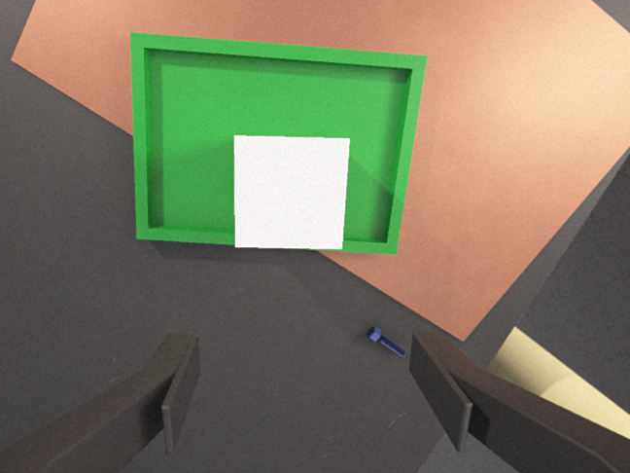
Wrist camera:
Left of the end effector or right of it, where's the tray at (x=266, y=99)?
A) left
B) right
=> A) left
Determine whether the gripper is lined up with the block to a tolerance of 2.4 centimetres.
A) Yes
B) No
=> B) No
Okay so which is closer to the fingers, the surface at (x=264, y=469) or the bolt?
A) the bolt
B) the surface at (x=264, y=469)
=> A) the bolt
